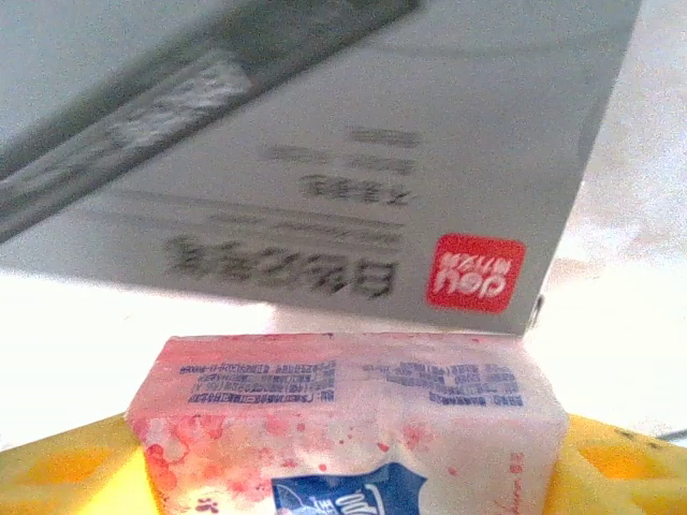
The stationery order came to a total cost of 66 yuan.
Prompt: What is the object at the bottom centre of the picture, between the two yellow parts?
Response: A pink and white tissue packet

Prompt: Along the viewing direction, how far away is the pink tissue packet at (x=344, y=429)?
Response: 2.7 in

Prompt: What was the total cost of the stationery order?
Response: 66 yuan

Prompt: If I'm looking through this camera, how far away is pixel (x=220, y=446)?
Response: 2.7 in

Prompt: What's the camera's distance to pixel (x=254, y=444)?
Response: 2.7 in

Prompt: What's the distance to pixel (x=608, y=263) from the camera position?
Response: 4.5 in

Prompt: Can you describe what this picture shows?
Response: A yellow gripper holds a pink and white tissue packet in front of a grey box with upside-down printing and a red deli logo, against a bright white background.

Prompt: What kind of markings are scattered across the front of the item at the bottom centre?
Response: Red and pink spots and blotches

